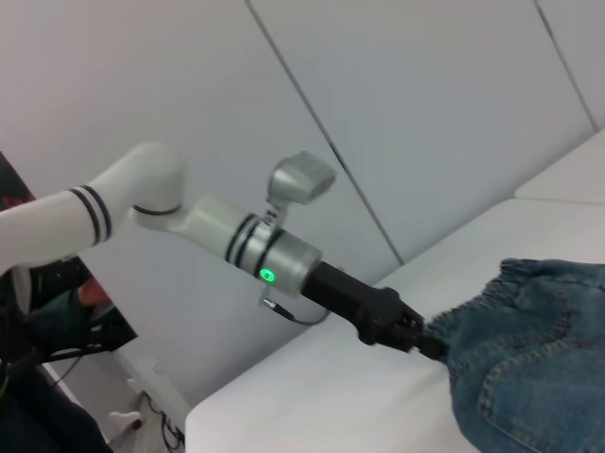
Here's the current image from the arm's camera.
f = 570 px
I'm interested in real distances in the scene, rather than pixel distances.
Please give distance of the point at [275, 422] from the point at [319, 116]. 44.8 cm
Which lies at a shorter distance from the camera: the point at [159, 114] or the point at [270, 227]? The point at [270, 227]
closest to cam between the point at [405, 52] and the point at [450, 289]? The point at [450, 289]
Which of the point at [275, 422] or the point at [465, 58] is the shorter distance from the camera? The point at [275, 422]
Work out how far the point at [319, 116] is from the camera's viewpoint. 87.6 cm
Distance between the point at [270, 227] and the point at [450, 289] please 30.2 cm
